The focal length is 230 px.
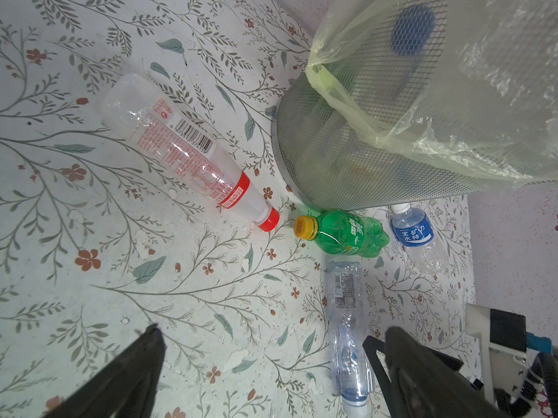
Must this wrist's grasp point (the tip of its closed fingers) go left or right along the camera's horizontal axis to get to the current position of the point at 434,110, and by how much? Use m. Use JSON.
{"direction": "right", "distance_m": 0.107}

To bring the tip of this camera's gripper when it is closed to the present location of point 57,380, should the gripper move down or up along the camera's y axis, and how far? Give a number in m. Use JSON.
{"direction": "down", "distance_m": 0.079}

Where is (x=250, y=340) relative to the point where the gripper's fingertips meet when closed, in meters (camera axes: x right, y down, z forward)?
(-0.034, 0.095, 0.181)

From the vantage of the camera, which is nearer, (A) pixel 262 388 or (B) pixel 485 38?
(B) pixel 485 38

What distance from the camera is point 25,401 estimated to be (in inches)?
6.99

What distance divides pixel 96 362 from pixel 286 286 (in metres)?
0.203

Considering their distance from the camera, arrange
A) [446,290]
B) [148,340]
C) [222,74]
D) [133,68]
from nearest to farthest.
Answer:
[148,340]
[133,68]
[222,74]
[446,290]

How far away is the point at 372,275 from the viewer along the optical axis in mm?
412

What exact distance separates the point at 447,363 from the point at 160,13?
0.532 m

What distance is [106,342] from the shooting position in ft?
0.683

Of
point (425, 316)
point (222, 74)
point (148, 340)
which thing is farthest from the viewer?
point (425, 316)

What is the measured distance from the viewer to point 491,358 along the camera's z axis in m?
0.223

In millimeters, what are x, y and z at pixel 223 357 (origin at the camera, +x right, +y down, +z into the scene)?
(-61, 152, 258)

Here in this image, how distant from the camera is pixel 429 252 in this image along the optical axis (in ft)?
1.739

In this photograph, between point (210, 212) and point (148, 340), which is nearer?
point (148, 340)

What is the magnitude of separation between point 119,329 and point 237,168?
180 mm

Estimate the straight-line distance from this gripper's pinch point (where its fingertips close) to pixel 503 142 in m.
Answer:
0.179

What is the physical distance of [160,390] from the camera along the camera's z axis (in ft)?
0.731

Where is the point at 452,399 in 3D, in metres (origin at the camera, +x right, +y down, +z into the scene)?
(0.047, 0.049, 0.064)

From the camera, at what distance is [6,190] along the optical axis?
190 mm

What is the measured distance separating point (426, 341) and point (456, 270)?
221 mm

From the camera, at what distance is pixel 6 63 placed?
0.203 meters

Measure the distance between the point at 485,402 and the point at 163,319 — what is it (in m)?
0.248

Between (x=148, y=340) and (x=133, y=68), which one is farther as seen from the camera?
(x=133, y=68)

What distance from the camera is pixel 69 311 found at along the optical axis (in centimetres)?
19.9

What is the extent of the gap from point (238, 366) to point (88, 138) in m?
0.271

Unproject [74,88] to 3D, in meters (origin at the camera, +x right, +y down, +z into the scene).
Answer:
(-0.197, -0.110, 0.226)
